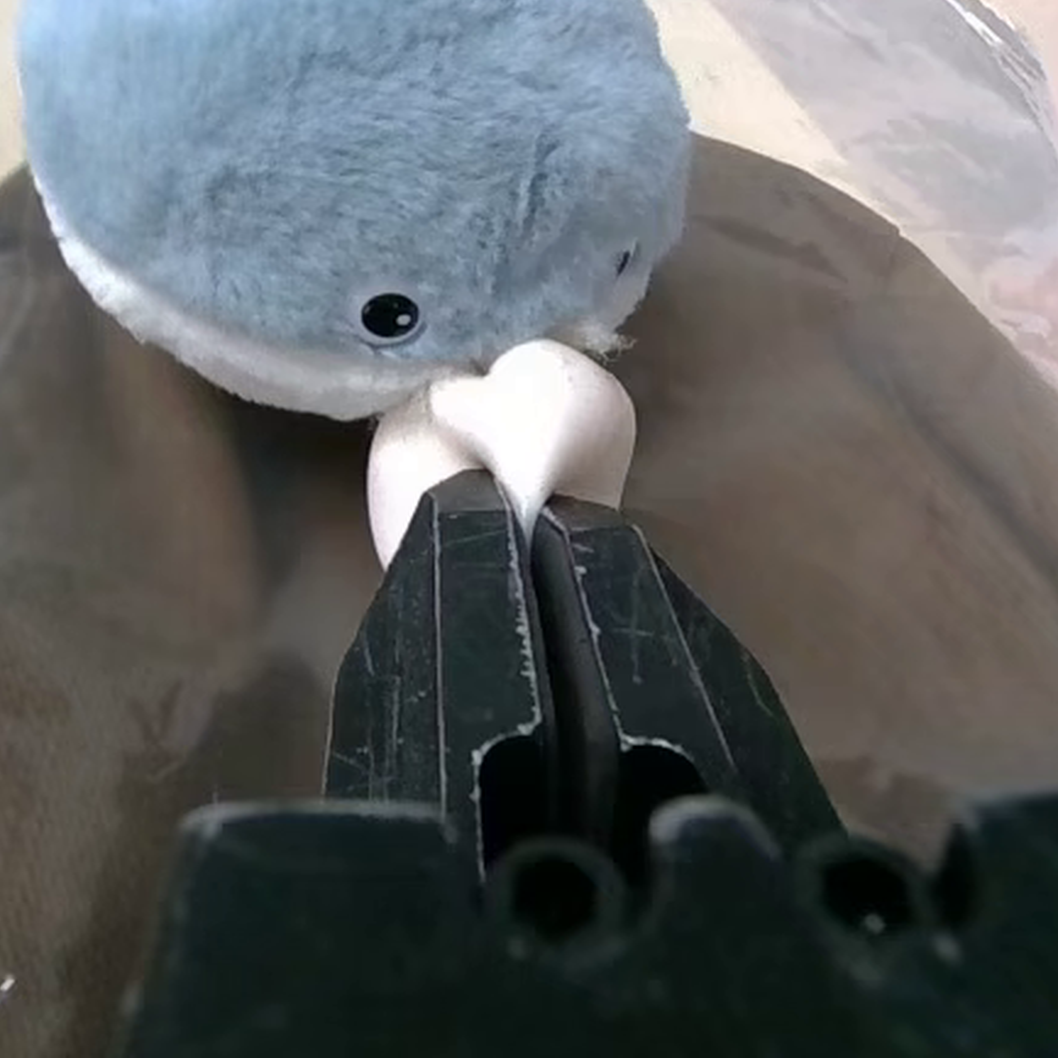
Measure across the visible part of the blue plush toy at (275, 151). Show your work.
True span ≈ 7.3 cm
Opposite edges: (28, 151), (690, 151)
Span in pixels = 690 - 28 = 662 px
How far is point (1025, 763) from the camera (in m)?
0.123
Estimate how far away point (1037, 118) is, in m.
0.256
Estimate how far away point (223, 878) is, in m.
0.054
